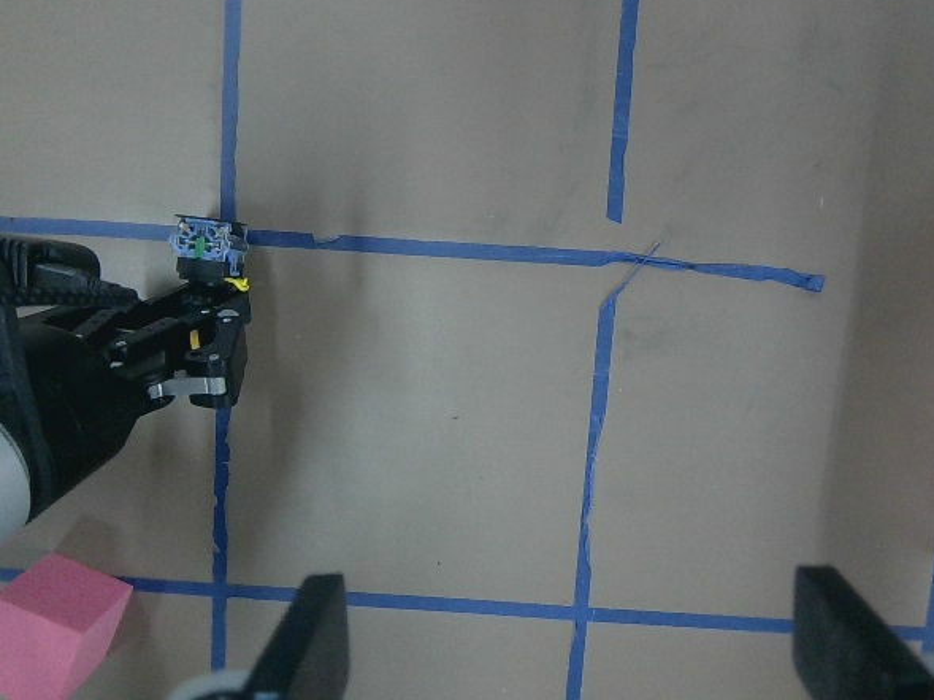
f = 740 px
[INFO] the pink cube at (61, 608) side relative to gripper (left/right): Left
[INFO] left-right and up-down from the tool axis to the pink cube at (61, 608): 28.9 centimeters to the left, then 14.7 centimeters down
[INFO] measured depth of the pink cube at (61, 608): 44.7 centimeters
